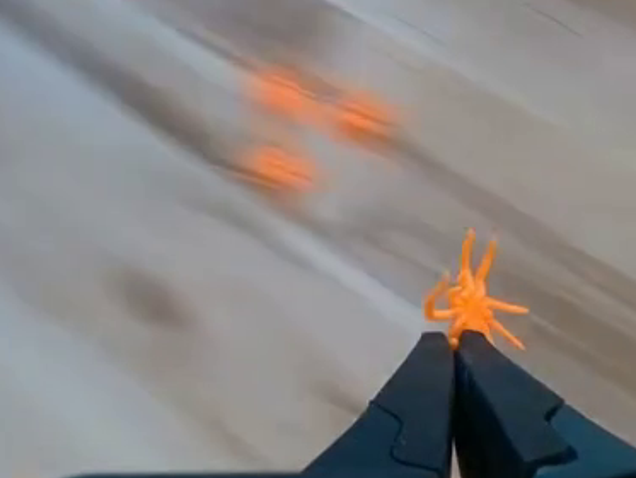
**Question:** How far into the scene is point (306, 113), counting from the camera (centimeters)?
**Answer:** 24.3 cm.

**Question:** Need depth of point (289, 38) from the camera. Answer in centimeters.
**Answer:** 25.0 cm.

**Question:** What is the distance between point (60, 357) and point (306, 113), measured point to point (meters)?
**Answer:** 0.163 m.

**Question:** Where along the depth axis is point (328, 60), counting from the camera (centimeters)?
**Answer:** 24.2 cm.

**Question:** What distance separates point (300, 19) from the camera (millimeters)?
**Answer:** 249 mm.

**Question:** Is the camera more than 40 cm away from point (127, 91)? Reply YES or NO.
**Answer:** NO.

